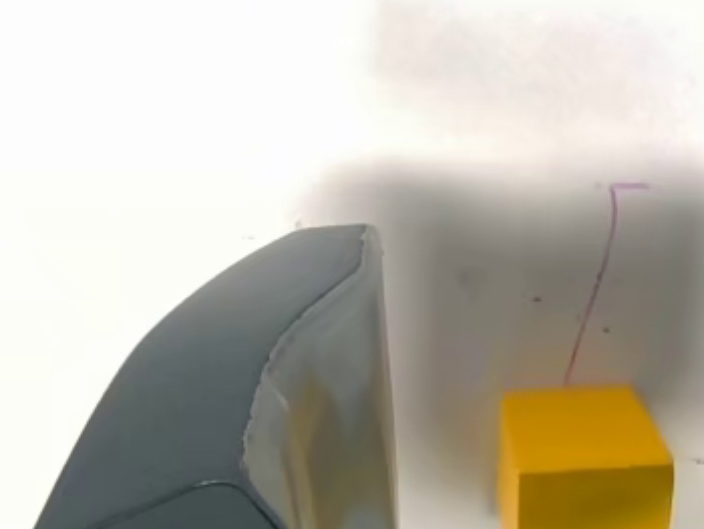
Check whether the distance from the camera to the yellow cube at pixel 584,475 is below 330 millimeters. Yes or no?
yes

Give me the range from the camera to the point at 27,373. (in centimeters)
Roughly 23.4 centimeters.

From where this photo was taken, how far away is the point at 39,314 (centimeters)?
I'd estimate 22.7 centimeters.

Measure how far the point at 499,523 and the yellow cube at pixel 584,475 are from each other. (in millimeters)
My estimate is 62 millimeters.

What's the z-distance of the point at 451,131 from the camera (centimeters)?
That's 20.7 centimeters.

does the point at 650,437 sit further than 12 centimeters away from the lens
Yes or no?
yes

